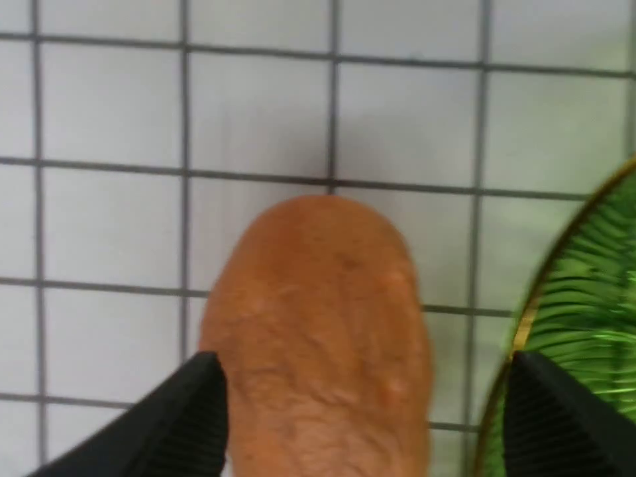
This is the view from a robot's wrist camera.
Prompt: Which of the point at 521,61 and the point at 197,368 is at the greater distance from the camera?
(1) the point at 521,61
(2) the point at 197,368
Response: 1

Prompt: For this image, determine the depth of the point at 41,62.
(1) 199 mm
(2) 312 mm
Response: 1

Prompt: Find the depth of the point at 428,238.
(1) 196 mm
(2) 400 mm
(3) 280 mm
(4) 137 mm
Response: 1

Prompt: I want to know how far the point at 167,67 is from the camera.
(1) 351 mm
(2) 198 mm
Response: 2

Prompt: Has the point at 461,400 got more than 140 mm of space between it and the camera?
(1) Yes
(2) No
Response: 1

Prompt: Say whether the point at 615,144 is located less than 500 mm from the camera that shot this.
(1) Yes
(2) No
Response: 1

